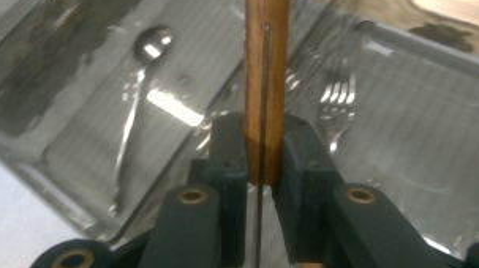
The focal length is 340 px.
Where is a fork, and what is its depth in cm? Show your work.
Position in the image: (335, 104)
Endpoints: (320, 102), (353, 105)
Size in the image = √((353 - 320)² + (105 - 102)²) = 33 px
True size ≈ 2.5 cm
Distance from the camera = focal length × true size / size in the image = 340 × 2.5 / 33 = 25.8 cm
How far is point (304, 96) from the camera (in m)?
0.266
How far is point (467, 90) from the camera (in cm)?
25.5
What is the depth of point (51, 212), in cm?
28.2
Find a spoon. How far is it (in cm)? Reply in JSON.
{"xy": [154, 40], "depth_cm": 33.4}
